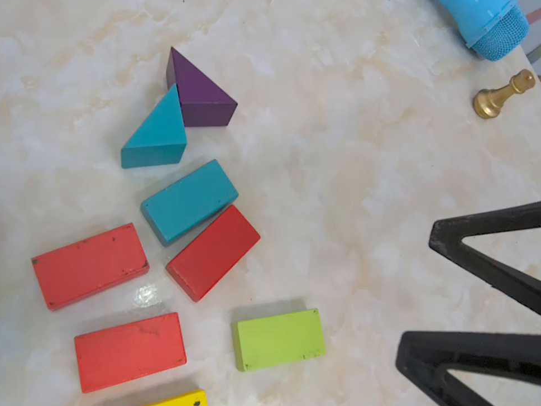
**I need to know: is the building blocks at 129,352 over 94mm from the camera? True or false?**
True.

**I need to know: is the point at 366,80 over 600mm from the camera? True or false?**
False.

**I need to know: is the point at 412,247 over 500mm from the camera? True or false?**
False.

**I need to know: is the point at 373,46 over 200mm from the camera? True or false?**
True.

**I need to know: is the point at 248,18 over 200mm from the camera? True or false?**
True.

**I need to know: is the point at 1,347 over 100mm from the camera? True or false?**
True.

